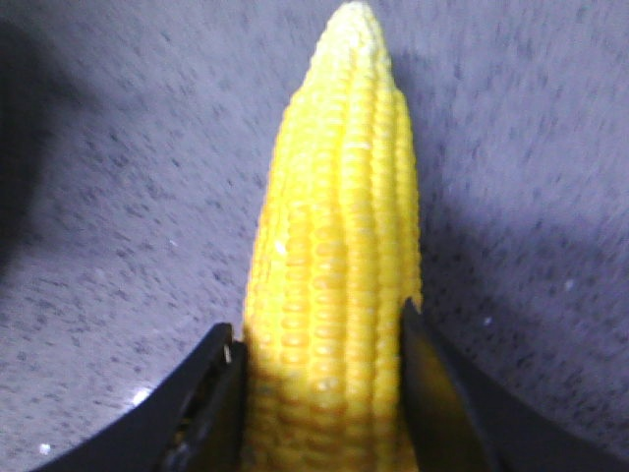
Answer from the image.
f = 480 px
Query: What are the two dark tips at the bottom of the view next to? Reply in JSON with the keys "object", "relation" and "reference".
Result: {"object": "two dark gripper tips", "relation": "next to", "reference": "yellow corn"}
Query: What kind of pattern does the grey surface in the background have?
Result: Small, lighter speckles
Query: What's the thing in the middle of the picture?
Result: It's an ear of corn, possibly a toy one.
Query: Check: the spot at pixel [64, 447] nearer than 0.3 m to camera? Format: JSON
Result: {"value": true}
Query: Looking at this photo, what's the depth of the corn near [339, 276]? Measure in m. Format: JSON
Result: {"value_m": 0.102}
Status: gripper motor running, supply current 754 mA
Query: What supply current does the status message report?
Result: 754 mA
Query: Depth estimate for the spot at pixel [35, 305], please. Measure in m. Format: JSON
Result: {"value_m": 0.198}
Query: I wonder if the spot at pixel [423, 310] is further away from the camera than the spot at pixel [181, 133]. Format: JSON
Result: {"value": false}
